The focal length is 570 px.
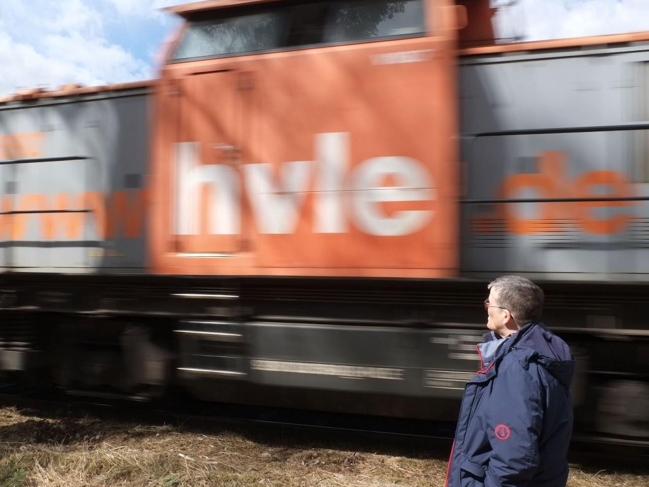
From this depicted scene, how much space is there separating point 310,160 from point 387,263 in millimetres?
931

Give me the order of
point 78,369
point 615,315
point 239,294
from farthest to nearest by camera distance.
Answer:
point 78,369 → point 239,294 → point 615,315

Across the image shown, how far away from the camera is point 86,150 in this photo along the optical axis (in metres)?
4.89

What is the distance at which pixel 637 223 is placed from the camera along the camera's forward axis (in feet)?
11.6

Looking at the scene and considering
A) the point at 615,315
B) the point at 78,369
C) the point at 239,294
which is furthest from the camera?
the point at 78,369

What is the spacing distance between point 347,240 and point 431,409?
1386mm

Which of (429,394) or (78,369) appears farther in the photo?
(78,369)

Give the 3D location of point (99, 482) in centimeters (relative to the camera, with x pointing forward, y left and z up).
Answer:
(368, 146, -155)

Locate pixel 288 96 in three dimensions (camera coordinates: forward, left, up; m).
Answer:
(4.20, 0.27, 1.07)

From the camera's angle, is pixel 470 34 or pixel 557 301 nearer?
pixel 557 301

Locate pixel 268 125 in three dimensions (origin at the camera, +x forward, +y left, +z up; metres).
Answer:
(4.21, 0.41, 0.87)

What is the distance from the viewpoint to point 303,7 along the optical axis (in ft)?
14.0

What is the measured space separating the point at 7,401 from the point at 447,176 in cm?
473

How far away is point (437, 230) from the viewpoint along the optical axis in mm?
3785

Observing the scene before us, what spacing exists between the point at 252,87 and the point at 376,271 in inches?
65.8

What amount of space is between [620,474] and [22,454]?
4.25 m

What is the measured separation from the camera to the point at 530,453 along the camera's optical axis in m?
1.74

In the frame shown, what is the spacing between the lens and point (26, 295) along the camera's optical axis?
5045 mm

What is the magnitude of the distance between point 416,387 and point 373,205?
1.28 metres

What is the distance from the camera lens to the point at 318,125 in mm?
4097

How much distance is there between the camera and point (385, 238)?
3895 millimetres

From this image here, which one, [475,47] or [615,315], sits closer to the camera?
[615,315]

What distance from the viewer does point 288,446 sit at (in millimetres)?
4523
